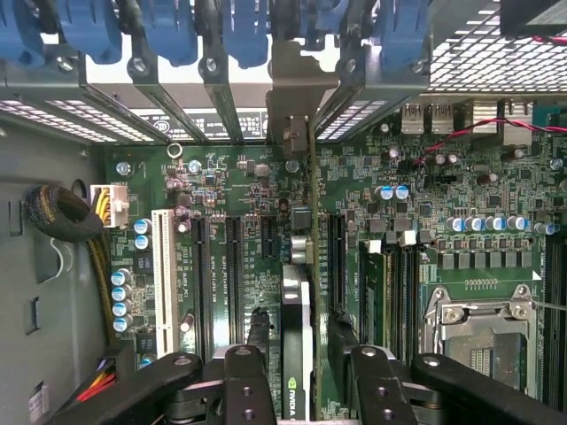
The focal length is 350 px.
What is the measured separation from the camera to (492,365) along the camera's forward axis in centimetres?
22.4

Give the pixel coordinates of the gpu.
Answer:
(297, 320)

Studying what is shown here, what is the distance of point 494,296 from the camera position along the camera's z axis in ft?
0.731

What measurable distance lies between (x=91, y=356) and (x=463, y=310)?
0.224 metres

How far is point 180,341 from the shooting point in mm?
210

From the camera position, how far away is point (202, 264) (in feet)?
0.690

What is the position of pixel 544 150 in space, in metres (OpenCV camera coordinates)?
(0.168, -0.043, 0.222)

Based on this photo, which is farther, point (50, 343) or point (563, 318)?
point (563, 318)

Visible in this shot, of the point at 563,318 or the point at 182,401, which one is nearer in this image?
the point at 182,401

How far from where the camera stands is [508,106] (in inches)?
7.42

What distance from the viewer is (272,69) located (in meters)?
0.101

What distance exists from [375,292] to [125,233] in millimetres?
150

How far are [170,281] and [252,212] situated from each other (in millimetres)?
62

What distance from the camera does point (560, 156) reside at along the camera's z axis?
223 mm

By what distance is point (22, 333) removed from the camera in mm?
143

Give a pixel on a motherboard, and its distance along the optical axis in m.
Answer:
(240, 189), 0.210 m

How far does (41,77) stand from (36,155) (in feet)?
0.229

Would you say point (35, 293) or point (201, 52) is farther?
point (35, 293)

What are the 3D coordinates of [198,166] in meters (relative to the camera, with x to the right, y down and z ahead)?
(-0.050, -0.030, 0.208)
